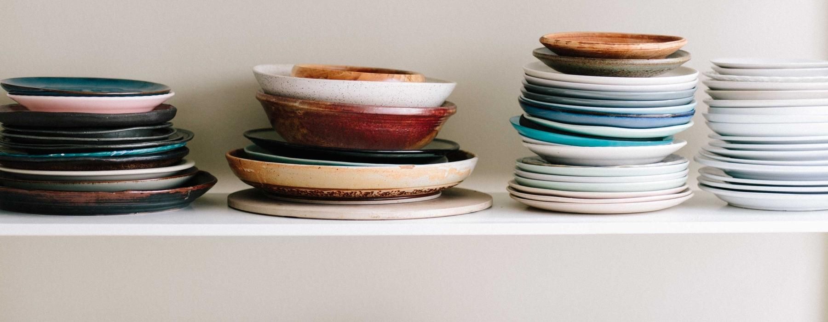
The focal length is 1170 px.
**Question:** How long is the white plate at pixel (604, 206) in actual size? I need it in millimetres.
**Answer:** 222 millimetres

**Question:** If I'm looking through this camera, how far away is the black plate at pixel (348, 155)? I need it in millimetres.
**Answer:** 1408 millimetres

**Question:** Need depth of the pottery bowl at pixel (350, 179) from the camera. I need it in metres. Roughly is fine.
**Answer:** 1.39 metres

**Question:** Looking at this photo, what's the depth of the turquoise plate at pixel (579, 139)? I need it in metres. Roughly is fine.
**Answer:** 1.43 metres

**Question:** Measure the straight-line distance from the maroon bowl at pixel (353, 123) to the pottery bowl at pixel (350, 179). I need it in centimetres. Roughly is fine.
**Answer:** 7 centimetres

